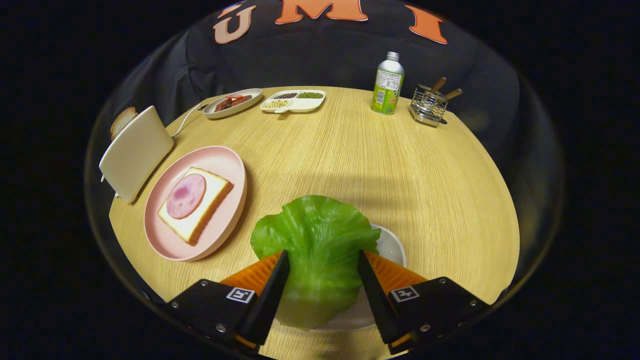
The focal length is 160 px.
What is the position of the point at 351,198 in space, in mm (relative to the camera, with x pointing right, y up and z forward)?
(35, -18, 214)

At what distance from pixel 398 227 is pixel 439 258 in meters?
0.081

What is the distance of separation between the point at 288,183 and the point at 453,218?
10.02 inches

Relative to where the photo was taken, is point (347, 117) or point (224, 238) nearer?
point (224, 238)

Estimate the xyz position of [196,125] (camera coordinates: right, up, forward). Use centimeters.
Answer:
(-42.5, 23.0, 38.1)

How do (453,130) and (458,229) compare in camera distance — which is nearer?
(458,229)

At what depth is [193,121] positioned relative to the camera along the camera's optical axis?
40.7 centimetres

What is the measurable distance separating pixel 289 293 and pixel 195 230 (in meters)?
0.150

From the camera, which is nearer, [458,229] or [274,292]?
[274,292]

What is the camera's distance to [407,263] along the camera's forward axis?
15.4 centimetres

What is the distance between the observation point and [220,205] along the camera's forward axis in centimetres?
19.0

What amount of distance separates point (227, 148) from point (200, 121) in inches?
14.64

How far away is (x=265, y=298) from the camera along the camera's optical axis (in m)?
0.067

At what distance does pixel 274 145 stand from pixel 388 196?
21.9 centimetres

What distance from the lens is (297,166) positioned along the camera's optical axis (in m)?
0.250

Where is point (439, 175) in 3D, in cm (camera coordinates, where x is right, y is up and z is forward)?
(20.0, 2.1, 23.5)

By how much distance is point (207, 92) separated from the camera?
70.9 cm

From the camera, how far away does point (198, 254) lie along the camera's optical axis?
127 millimetres

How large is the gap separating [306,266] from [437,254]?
16.6 centimetres

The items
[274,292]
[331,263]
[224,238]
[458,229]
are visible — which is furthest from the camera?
[458,229]

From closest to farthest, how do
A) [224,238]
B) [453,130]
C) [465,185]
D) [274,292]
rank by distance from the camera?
[274,292], [224,238], [465,185], [453,130]

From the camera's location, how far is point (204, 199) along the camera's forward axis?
0.590ft

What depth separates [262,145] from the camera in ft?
0.939
